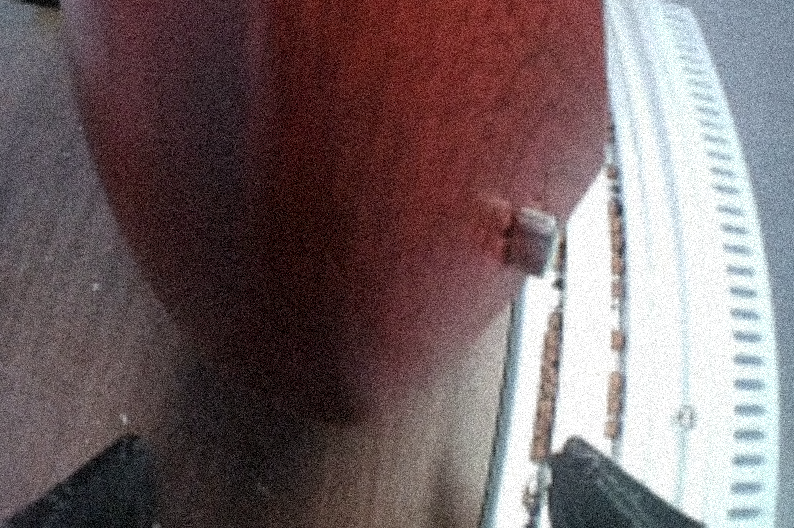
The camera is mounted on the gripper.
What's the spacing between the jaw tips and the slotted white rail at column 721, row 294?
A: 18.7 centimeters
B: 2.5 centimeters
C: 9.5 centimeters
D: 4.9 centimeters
A

